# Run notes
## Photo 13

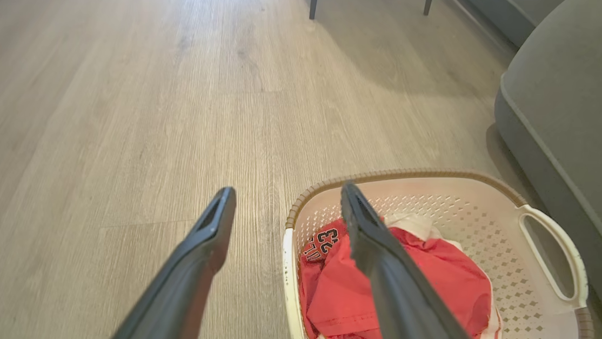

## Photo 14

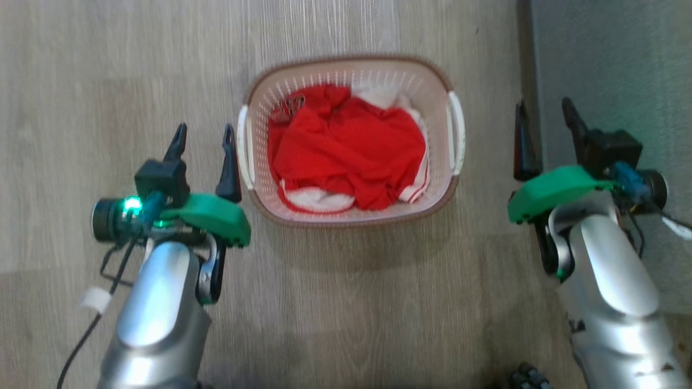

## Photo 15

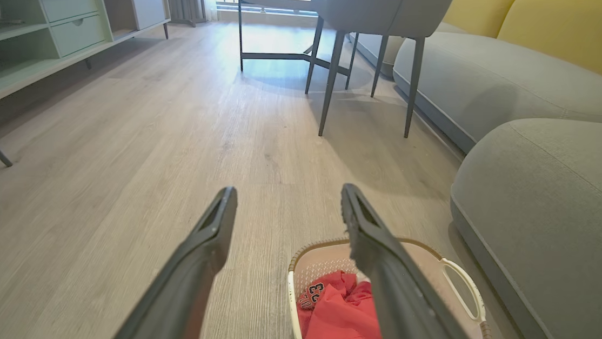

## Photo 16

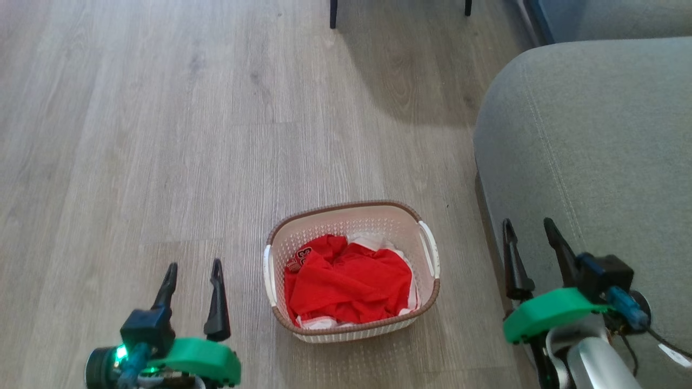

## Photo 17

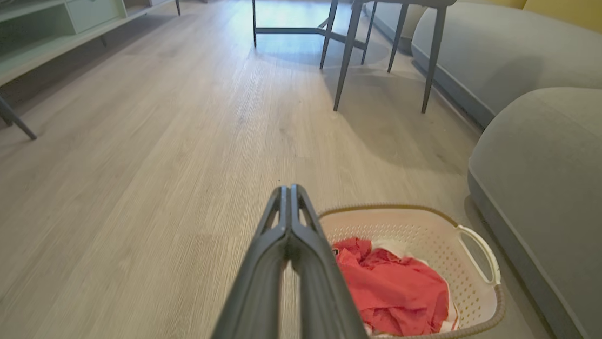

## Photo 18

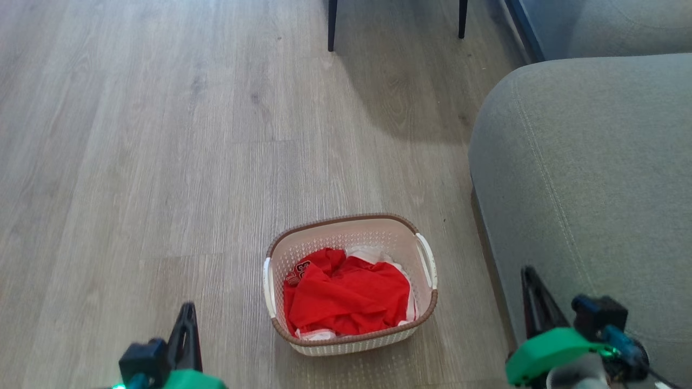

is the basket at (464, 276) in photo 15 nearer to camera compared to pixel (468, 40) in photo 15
Yes
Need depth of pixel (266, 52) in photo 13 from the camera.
Around 71.1 centimeters
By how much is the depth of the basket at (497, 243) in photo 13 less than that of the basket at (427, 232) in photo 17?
20.1 centimeters
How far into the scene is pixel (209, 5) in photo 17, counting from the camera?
Around 256.8 centimeters
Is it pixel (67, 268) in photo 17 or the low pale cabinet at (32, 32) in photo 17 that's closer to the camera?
Pixel (67, 268) in photo 17
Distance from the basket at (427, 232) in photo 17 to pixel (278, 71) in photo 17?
Around 115.1 centimeters
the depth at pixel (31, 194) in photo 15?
Around 75.2 centimeters
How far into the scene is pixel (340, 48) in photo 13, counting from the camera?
Around 73.2 centimeters
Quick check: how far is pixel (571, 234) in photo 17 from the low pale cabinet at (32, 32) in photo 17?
Around 203.9 centimeters
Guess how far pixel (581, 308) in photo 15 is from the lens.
Around 38.0 centimeters
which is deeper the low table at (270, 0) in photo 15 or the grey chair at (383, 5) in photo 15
The low table
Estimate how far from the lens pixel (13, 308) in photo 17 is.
Around 48.2 centimeters
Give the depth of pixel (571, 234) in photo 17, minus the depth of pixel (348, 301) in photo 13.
8.9 centimeters
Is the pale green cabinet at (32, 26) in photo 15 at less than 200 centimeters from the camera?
Yes
